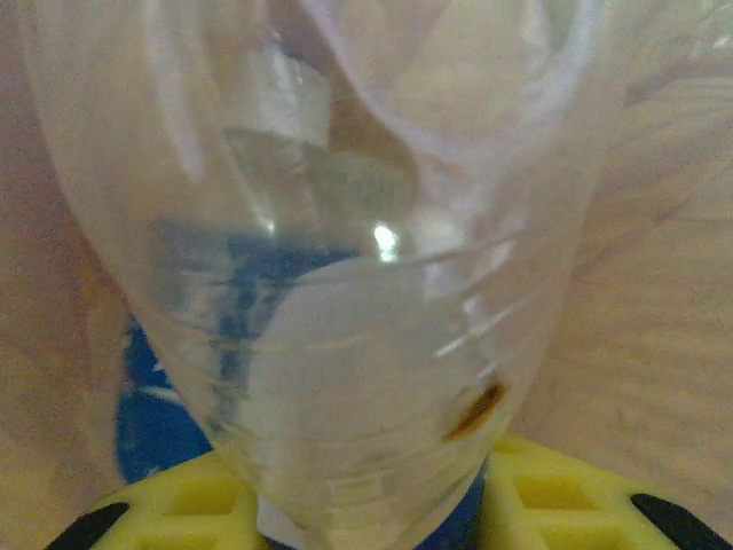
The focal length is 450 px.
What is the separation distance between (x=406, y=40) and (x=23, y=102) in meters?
0.209

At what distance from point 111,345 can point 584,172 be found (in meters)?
0.302

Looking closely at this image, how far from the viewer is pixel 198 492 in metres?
0.071

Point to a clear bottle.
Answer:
(345, 288)

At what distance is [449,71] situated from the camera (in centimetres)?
28.5

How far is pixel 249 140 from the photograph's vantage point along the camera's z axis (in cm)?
24.3

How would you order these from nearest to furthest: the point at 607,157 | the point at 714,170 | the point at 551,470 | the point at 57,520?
the point at 551,470, the point at 57,520, the point at 714,170, the point at 607,157

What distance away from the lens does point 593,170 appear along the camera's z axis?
0.978 ft

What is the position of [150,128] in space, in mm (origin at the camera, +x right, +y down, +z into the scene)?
(-112, -75, 227)

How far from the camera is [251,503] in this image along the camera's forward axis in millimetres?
64

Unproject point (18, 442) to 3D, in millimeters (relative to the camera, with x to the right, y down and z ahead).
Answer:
(-166, 79, 209)

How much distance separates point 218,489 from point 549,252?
266mm

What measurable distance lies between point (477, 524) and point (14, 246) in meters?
0.240

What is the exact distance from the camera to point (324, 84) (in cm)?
25.9

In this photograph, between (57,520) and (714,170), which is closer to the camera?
(57,520)

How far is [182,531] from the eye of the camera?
58 millimetres

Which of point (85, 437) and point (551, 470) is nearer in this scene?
point (551, 470)

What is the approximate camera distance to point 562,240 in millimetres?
292
